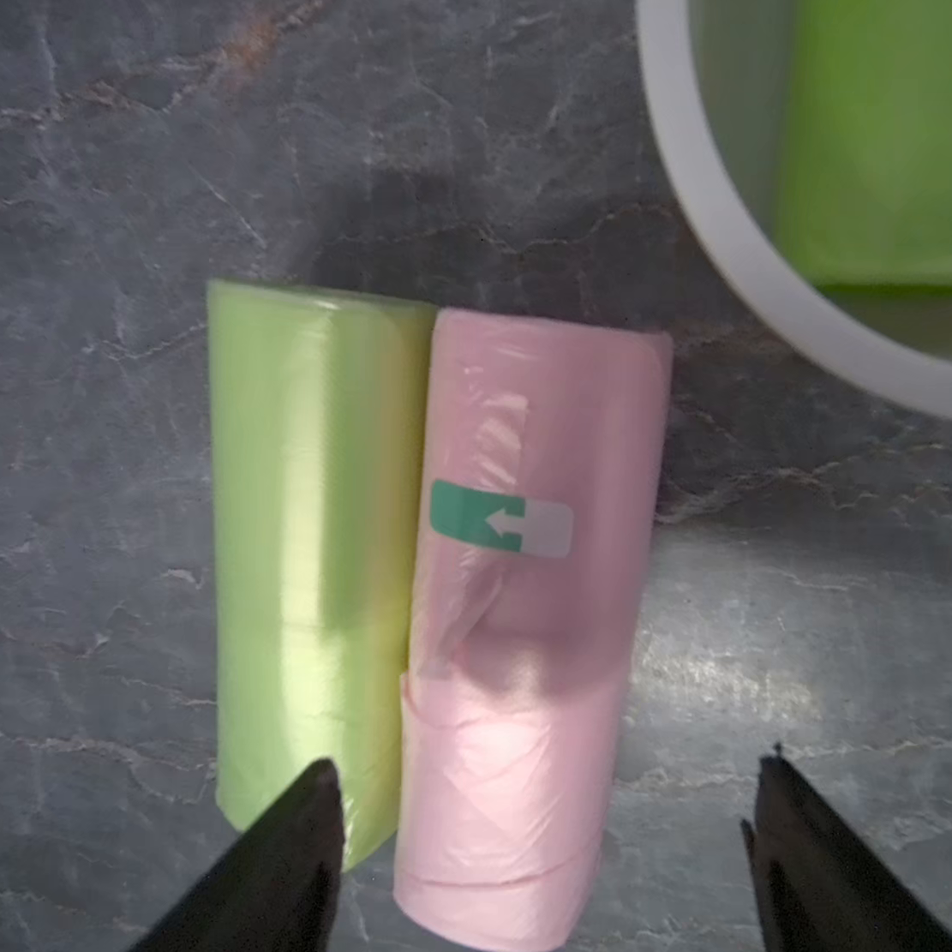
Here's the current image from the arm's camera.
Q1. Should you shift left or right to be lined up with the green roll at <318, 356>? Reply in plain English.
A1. Easy: left.

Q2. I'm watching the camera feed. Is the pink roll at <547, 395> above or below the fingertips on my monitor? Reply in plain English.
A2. The pink roll at <547, 395> appears above the fingertips in the picture.

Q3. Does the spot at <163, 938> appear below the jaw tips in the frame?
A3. Yes.

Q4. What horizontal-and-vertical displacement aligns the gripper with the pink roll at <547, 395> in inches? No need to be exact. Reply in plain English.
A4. Move 0 inches right and 2 inches up.

